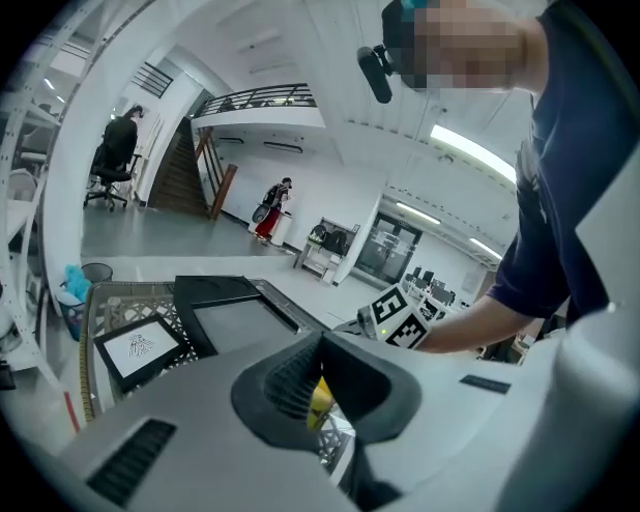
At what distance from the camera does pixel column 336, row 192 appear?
I'd say 3.45 metres.
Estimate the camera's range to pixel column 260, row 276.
2.28 metres from the camera.
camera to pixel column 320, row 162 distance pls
I'd estimate 3.51 metres.
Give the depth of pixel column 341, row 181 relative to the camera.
Around 3.41 metres.
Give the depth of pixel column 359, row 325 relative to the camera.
0.26 metres or so.
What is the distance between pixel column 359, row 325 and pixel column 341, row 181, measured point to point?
It's about 3.68 metres.
